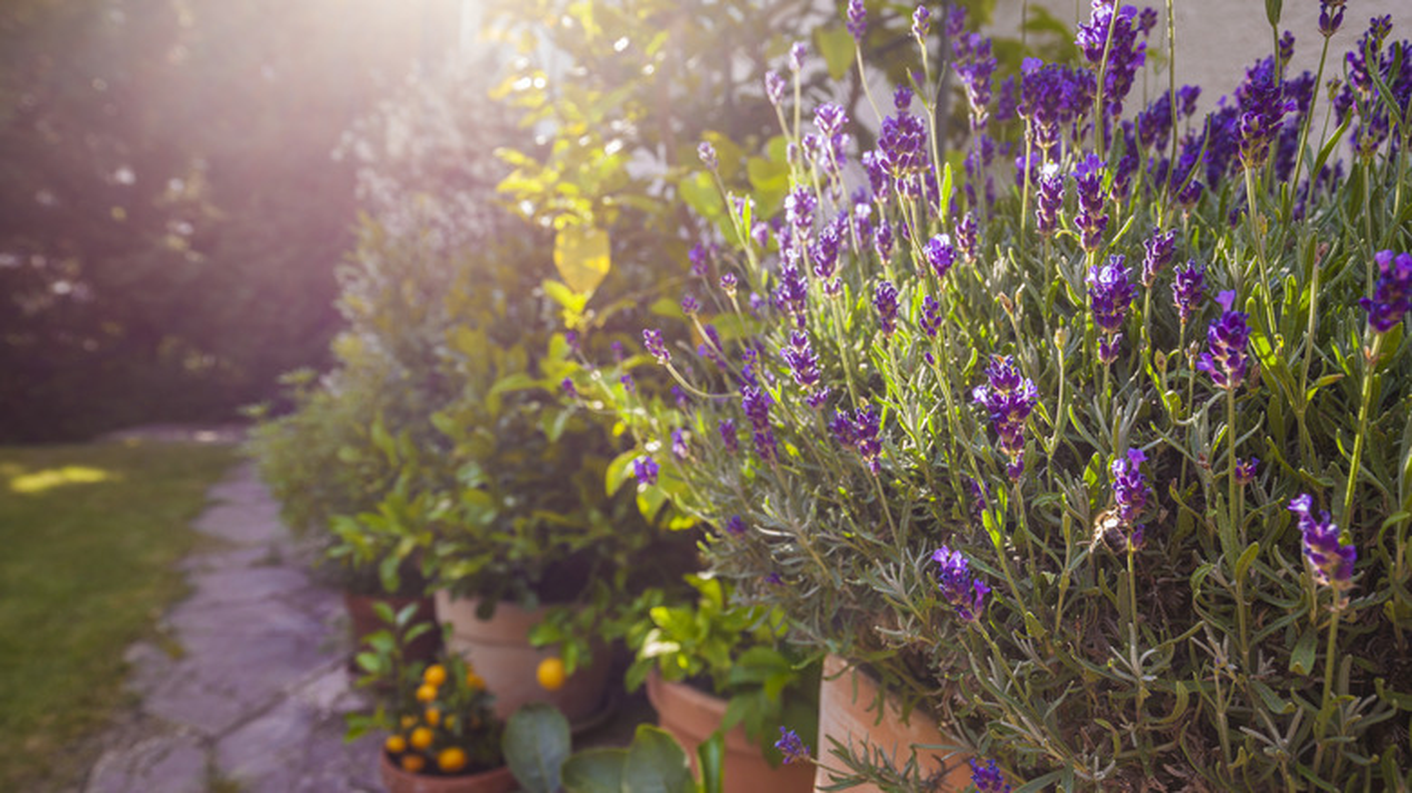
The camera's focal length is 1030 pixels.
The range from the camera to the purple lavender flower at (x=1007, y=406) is 0.50 metres.
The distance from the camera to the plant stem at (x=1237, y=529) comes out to 0.49 metres.
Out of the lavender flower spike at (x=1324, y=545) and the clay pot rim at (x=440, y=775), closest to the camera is the lavender flower spike.
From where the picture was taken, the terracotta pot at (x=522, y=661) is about 1.50 metres away.
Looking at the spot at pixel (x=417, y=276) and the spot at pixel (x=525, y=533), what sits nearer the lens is the spot at pixel (x=525, y=533).
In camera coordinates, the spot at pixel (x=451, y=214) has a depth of 1.98 metres.
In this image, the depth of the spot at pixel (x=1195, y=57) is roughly 0.75 metres.
